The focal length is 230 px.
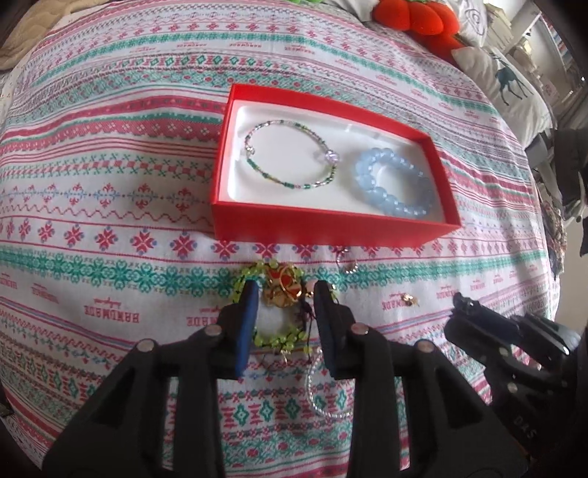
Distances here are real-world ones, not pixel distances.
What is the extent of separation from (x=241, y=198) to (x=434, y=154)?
6.79 inches

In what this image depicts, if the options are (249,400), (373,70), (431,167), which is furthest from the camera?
(373,70)

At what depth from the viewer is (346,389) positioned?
13.0 cm

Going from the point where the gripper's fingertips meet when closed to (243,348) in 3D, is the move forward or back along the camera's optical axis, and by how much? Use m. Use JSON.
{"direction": "back", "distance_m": 0.055}

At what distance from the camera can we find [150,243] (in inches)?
5.09

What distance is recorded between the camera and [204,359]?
6.3 centimetres

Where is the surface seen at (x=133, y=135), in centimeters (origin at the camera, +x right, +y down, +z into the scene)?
(-12.4, -7.9, 14.3)

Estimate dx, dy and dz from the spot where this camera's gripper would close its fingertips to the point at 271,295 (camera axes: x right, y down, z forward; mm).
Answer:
(-8, 6, 13)

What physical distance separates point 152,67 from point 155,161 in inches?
4.99

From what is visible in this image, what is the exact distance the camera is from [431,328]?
6.42 inches

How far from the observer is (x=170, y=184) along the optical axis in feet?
0.471

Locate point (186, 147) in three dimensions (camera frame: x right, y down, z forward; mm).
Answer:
(-78, -67, 160)

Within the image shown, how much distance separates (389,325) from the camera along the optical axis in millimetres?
156

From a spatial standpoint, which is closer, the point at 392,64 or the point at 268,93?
the point at 268,93

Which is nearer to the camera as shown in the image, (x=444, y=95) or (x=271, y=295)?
(x=271, y=295)

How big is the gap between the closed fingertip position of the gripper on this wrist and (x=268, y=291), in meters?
0.017

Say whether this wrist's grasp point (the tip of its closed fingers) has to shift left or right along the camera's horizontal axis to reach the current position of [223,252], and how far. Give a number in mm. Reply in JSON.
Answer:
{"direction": "left", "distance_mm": 40}

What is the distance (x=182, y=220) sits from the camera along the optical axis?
0.141 meters

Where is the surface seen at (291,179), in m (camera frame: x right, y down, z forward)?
(0.004, -0.031, 0.133)

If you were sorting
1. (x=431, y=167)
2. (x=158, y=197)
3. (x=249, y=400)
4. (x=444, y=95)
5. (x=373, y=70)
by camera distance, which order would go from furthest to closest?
(x=444, y=95)
(x=373, y=70)
(x=431, y=167)
(x=158, y=197)
(x=249, y=400)

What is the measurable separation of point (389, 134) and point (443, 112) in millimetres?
262

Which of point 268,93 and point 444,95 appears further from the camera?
point 444,95

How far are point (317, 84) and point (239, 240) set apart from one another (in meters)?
0.178

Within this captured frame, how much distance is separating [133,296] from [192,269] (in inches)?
1.72

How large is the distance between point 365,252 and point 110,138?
23.1cm

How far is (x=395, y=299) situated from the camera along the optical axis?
0.539ft

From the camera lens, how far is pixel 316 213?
0.362 ft
